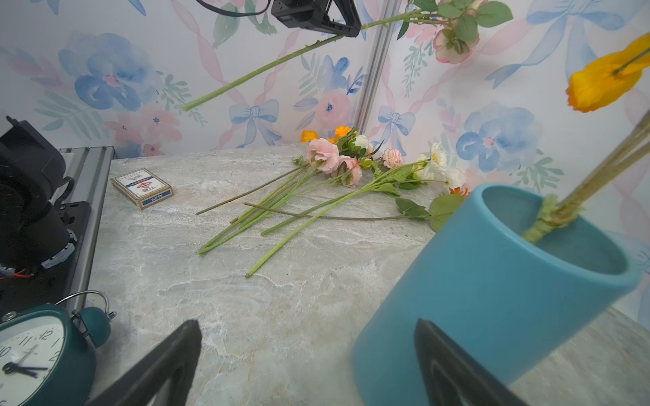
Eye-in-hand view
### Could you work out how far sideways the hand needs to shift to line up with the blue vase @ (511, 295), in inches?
About 3.9 in right, I think.

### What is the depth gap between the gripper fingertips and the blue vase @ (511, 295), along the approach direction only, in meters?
0.016 m more.

